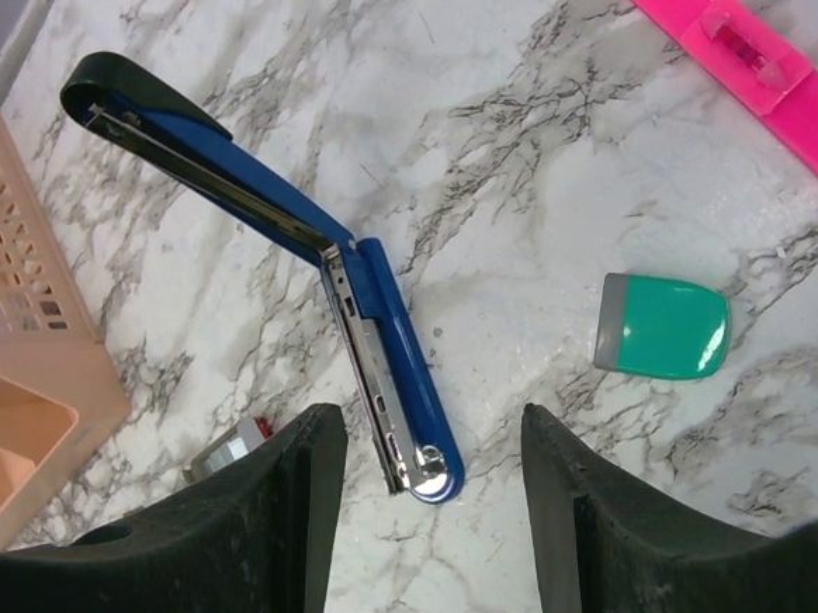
Give the along-axis distance from the fingertip plane to the green block. 3.5 inches
Tell me which way, left or right, the TCP should go for the green block. right
